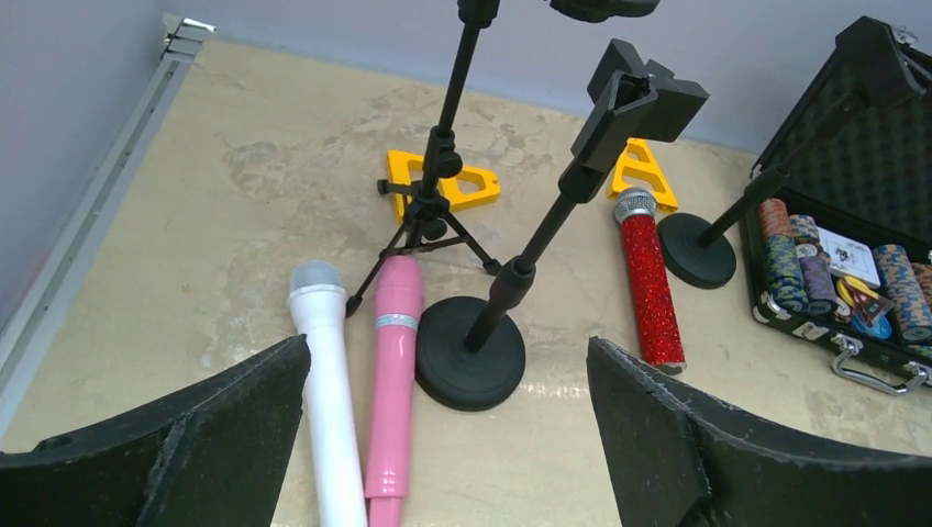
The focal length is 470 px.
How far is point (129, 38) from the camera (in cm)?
51.3
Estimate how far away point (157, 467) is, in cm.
7.5
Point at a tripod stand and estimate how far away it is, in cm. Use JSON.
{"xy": [429, 216], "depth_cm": 41.2}
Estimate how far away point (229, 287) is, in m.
0.416
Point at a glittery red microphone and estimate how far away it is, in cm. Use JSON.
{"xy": [635, 205], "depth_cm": 55.5}
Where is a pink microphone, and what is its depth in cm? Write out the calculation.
Pixel: (399, 288)
Opposite edges: (374, 390), (412, 392)
Apparent size = √((412 − 374)² + (392 − 390)²) = 38 px
True size ≈ 3.1 cm
Distance from the camera = focal length × true size / apparent size = 470 × 3.1 / 38 = 38.3 cm
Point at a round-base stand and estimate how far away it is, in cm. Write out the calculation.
Pixel: (470, 379)
Opposite edges: (416, 352), (525, 355)
Apparent size = √((525 − 416)² + (355 − 352)²) = 109 px
True size ≈ 10.2 cm
Distance from the camera = focal length × true size / apparent size = 470 × 10.2 / 109 = 44.0 cm
